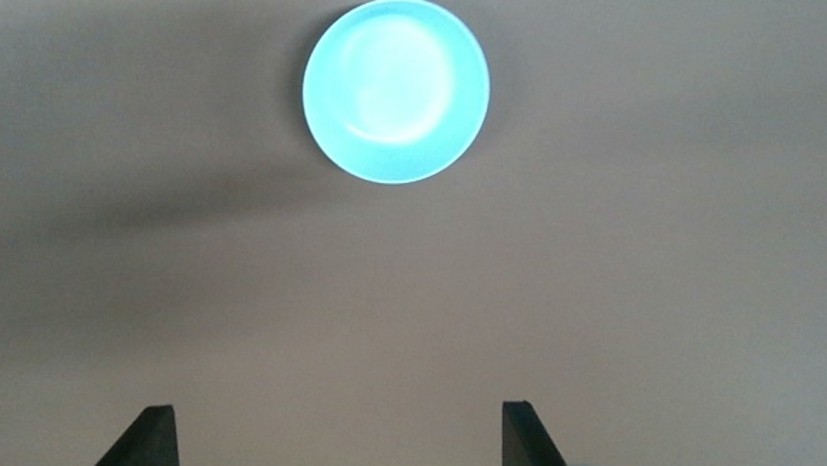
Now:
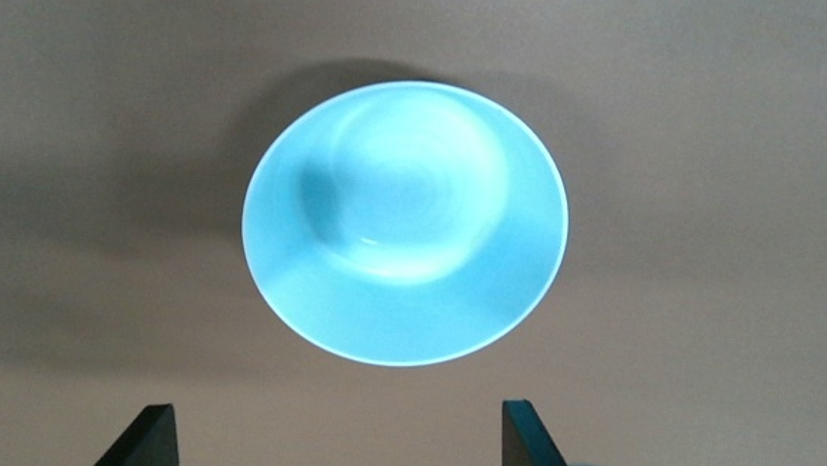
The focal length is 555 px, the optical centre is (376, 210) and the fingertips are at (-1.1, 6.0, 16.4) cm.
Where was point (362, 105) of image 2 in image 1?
[359, 27]
